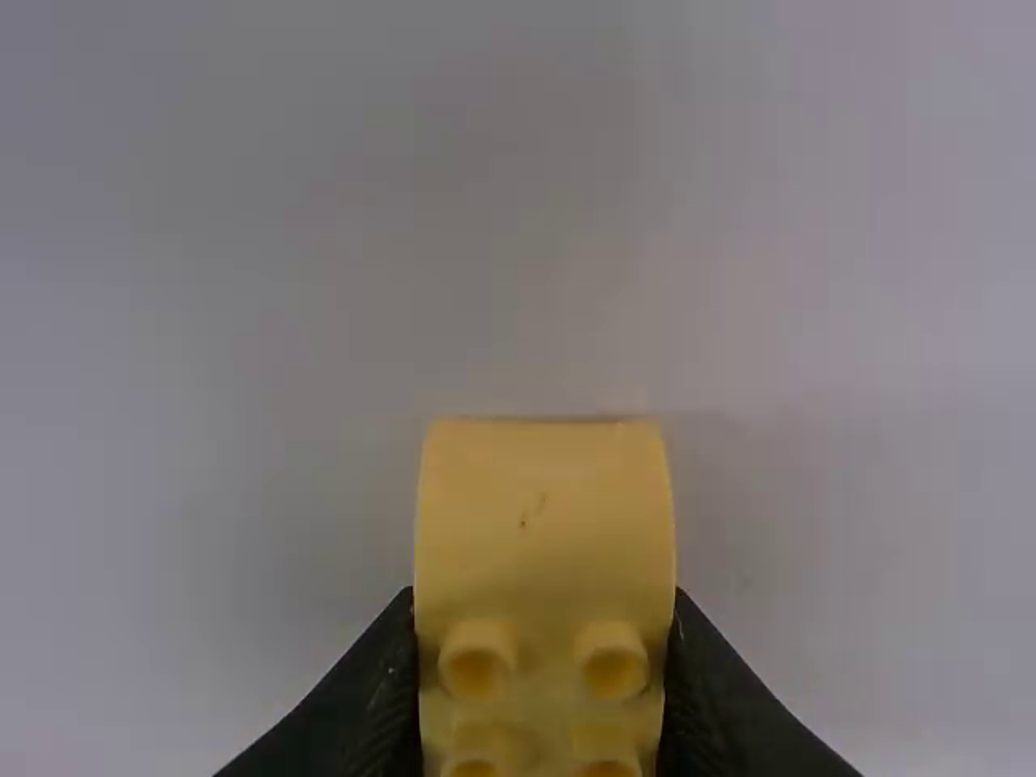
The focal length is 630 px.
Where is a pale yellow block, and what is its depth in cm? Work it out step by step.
Location: (544, 557)
Endpoints: (415, 598), (672, 598)
Span in pixels = 672 - 415 = 257 px
True span ≈ 3.2 cm
Distance = focal length · true span / span in pixels = 630 · 3.2 / 257 = 7.8 cm
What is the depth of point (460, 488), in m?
0.079
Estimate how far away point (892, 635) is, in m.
0.114
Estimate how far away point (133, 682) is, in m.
0.107
